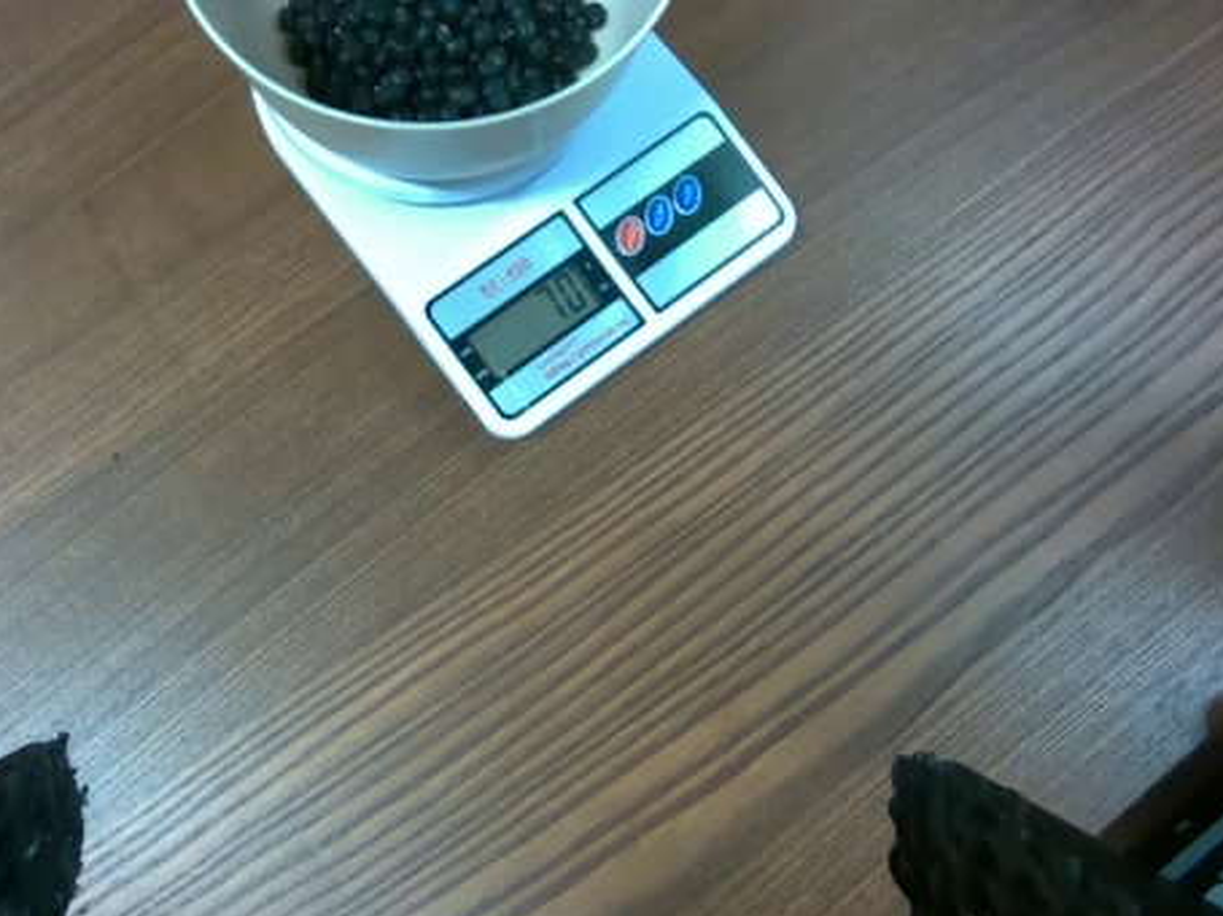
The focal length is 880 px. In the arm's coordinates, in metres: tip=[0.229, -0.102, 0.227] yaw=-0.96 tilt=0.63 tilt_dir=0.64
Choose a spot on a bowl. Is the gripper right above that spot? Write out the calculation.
Bowl: pixel (448, 136)
Spot straight below the gripper: (515, 689)
Gap right in the picture ≈ -0.020 m
Gap up in the picture ≈ 0.164 m
Picture right, in the arm's axes = (cos(yaw), sin(yaw)) = (cos(-0.96), sin(-0.96)) = (0.574, -0.819)
Picture up, in the arm's axes = (-sin(yaw), cos(yaw)) = (0.819, 0.574)
Move = gap right * picture right + gap up * picture up = -0.020 * (0.574, -0.819) + 0.164 * (0.819, 0.574) = (0.123, 0.111) m
Goal = tip + move = (0.229, -0.102) + (0.123, 0.111) = (0.352, 0.009) m
Length of the move = sqrt(0.123^2 + 0.111^2) = 0.166 m
Lined up (within 0.02 m)? 0.166 >= 0.02, so no
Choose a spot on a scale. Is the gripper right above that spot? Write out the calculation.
Scale: pixel (723, 149)
Spot straight below the gripper: (515, 689)
Gap right in the picture ≈ 0.080 m
Gap up in the picture ≈ 0.210 m
Picture right, in the arm's axes = (cos(yaw), sin(yaw)) = (cos(-0.96), sin(-0.96)) = (0.574, -0.819)
Picture up, in the arm's axes = (-sin(yaw), cos(yaw)) = (0.819, 0.574)
Move = gap right * picture right + gap up * picture up = 0.080 * (0.574, -0.819) + 0.210 * (0.819, 0.574) = (0.218, 0.055) m
Goal = tip + move = (0.229, -0.102) + (0.218, 0.055) = (0.447, -0.047) m
Length of the move = sqrt(0.218^2 + 0.055^2) = 0.225 m
Lined up (within 0.02 m)? 0.225 >= 0.02, so no
